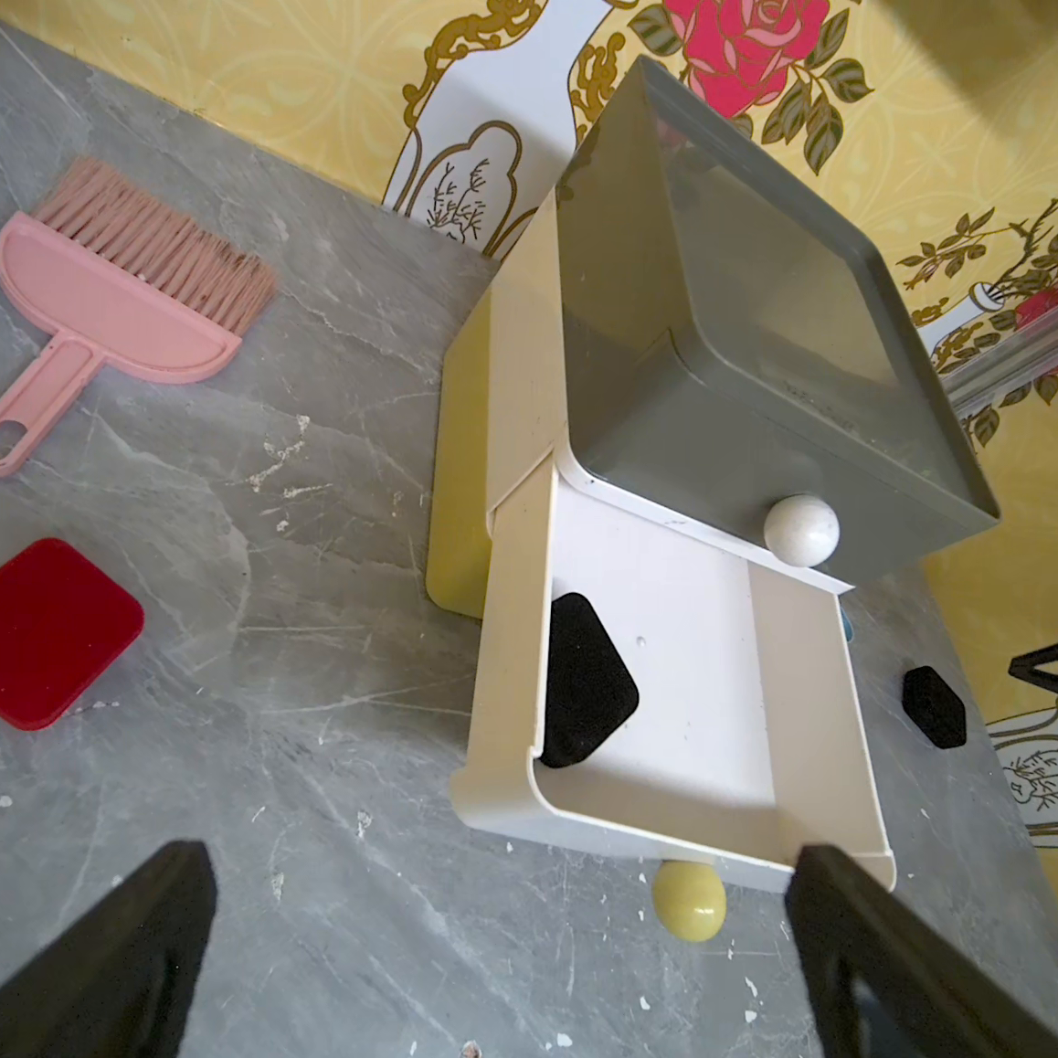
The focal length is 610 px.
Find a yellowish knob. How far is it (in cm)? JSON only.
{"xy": [689, 893], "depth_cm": 24.4}
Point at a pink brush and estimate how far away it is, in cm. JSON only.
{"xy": [147, 294], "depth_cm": 34.3}
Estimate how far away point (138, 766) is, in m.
0.260
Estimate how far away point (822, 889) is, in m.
0.084
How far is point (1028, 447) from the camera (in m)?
0.730
